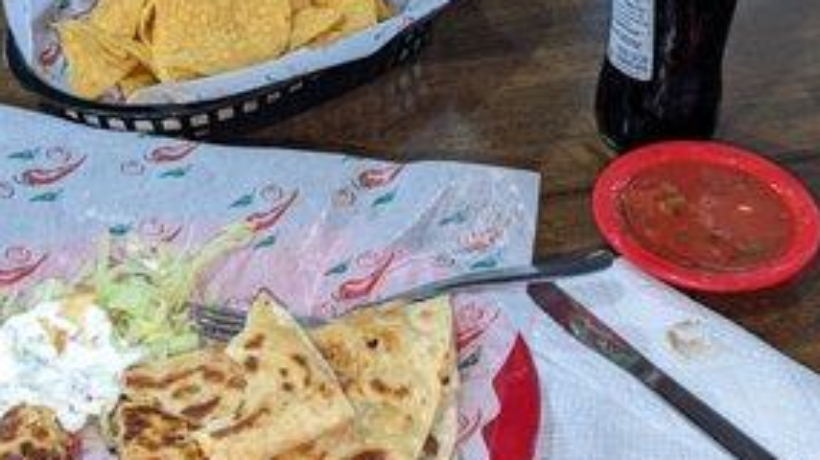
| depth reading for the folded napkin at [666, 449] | 60 cm |
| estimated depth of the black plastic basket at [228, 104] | 71 cm |
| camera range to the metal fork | 65 cm |
